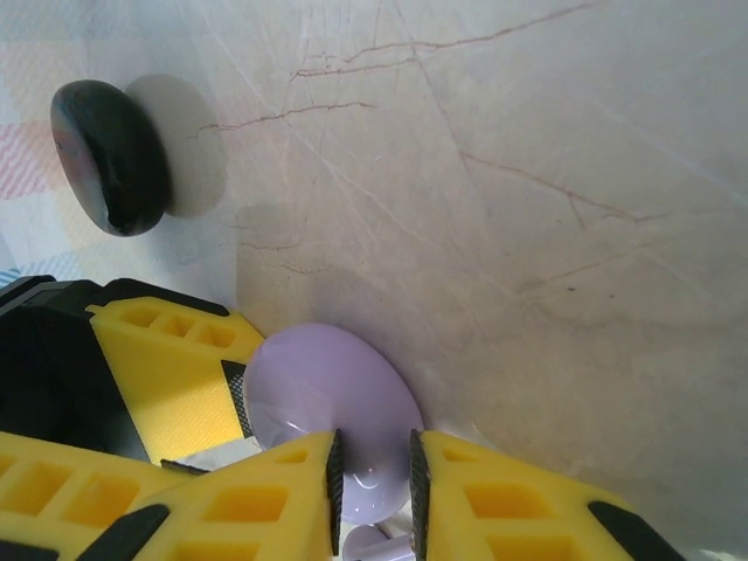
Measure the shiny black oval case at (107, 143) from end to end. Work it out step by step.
True span ≈ 4.8 cm
Edges: (84, 80), (141, 233)
Span in the image = √((141 − 84)² + (233 − 80)²) = 163 px
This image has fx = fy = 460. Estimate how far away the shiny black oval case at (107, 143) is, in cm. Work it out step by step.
Depth = focal length × true span / span in the image = 460 × 4.8 / 163 = 13.5 cm
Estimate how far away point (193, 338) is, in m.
0.131
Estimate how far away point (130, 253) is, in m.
0.210
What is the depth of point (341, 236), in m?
0.099
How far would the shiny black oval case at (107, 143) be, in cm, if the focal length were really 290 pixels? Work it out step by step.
Depth = focal length × true span / span in the image = 290 × 4.8 / 163 = 8.5 cm
